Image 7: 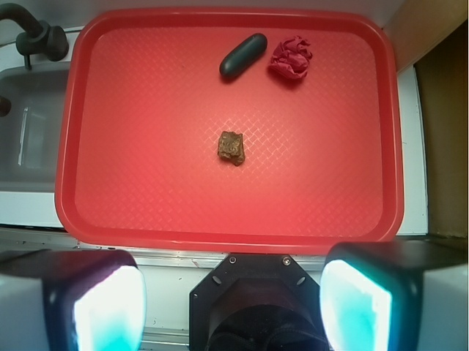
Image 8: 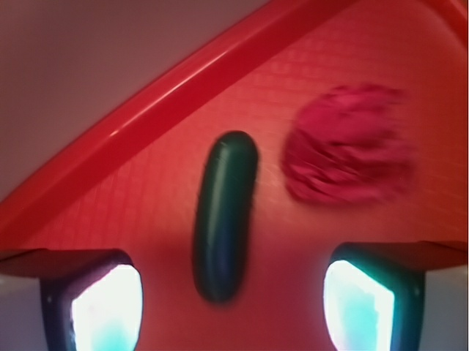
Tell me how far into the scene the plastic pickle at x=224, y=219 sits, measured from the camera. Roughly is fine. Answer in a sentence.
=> Its depth is about 110 mm.
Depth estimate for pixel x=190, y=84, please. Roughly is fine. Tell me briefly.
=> Around 121 mm.
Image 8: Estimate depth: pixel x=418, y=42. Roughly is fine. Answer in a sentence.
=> I'd estimate 124 mm.
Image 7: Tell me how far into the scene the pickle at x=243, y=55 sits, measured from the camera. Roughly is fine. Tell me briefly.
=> Somewhere near 295 mm.
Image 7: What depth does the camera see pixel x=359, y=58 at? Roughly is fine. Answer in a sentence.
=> Its depth is about 309 mm.
